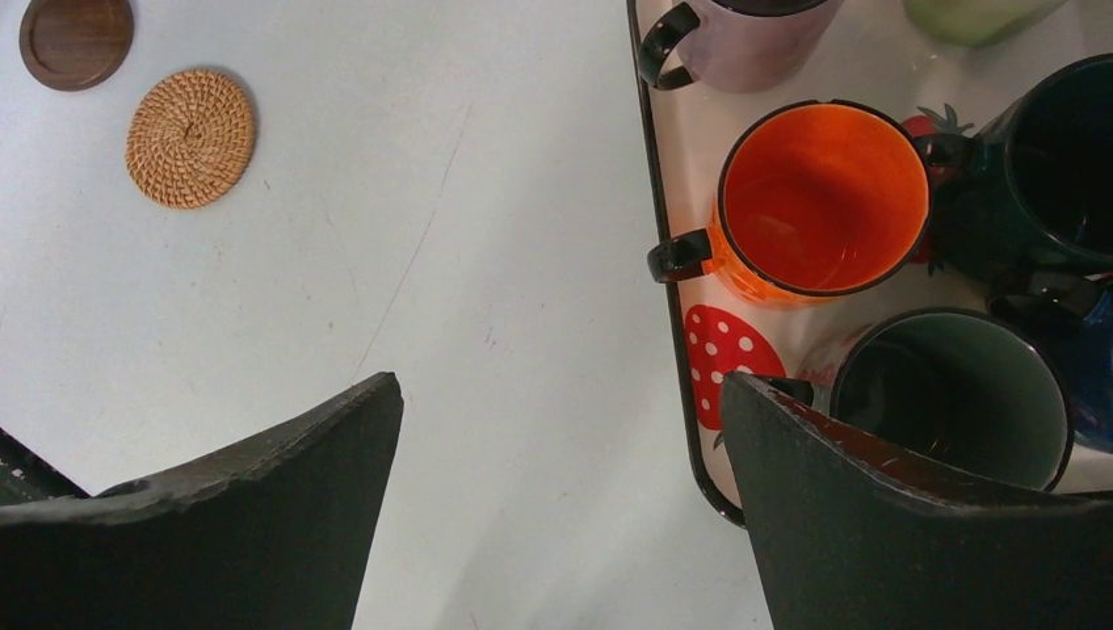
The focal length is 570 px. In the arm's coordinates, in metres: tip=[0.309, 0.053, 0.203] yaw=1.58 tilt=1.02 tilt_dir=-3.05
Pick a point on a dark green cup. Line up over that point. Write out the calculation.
Dark green cup: pixel (1021, 213)
Spot straight below the gripper: (605, 387)
Offset right in the image ≈ 0.180 m
Offset up in the image ≈ 0.071 m
Image right, in the arm's axes = (cos(yaw), sin(yaw)) = (cos(1.58), sin(1.58)) = (-0.009, 1.000)
Image up, in the arm's axes = (-sin(yaw), cos(yaw)) = (-1.000, -0.009)
Move = offset right × image right + offset up × image up = 0.180 × (-0.009, 1.000) + 0.071 × (-1.000, -0.009) = (-0.073, 0.179) m
New position = tip + move = (0.309, 0.053) + (-0.073, 0.179) = (0.236, 0.232) m
Length of the move = √((-0.073)² + 0.179²) = 0.193 m
Lined up before the move (within 0.02 m)? 0.193 ≥ 0.02, so no
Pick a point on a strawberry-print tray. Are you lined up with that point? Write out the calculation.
Strawberry-print tray: pixel (940, 85)
Spot straight below the gripper: (605, 387)
Offset right in the image ≈ 0.196 m
Offset up in the image ≈ 0.171 m
Image right, in the arm's axes = (cos(yaw), sin(yaw)) = (cos(1.58), sin(1.58)) = (-0.009, 1.000)
Image up, in the arm's axes = (-sin(yaw), cos(yaw)) = (-1.000, -0.009)
Move = offset right × image right + offset up × image up = 0.196 × (-0.009, 1.000) + 0.171 × (-1.000, -0.009) = (-0.173, 0.194) m
New position = tip + move = (0.309, 0.053) + (-0.173, 0.194) = (0.136, 0.247) m
Length of the move = √((-0.173)² + 0.194²) = 0.260 m
Lined up (within 0.02 m)? 0.260 ≥ 0.02, so no
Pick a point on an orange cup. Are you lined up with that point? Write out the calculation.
Orange cup: pixel (813, 232)
Spot straight below the gripper: (605, 387)
Offset right in the image ≈ 0.120 m
Offset up in the image ≈ 0.087 m
Image right, in the arm's axes = (cos(yaw), sin(yaw)) = (cos(1.58), sin(1.58)) = (-0.009, 1.000)
Image up, in the arm's axes = (-sin(yaw), cos(yaw)) = (-1.000, -0.009)
Move = offset right × image right + offset up × image up = 0.120 × (-0.009, 1.000) + 0.087 × (-1.000, -0.009) = (-0.088, 0.119) m
New position = tip + move = (0.309, 0.053) + (-0.088, 0.119) = (0.221, 0.172) m
Length of the move = √((-0.088)² + 0.119²) = 0.148 m
Lined up (within 0.02 m)? 0.148 ≥ 0.02, so no
